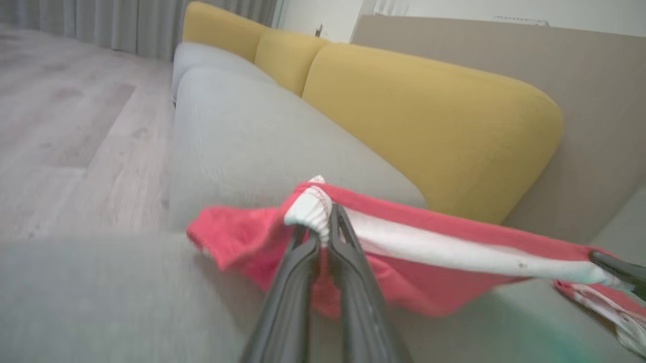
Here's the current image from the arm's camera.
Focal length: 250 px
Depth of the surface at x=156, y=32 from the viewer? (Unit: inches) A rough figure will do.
About 102 inches.
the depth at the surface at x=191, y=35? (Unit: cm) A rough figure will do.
About 210 centimeters.
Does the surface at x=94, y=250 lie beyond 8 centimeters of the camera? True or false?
True.
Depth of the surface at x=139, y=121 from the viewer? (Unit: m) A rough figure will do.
About 1.21 meters.
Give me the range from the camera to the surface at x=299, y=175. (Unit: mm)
About 451 millimeters.
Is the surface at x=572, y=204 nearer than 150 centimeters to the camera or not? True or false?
True.
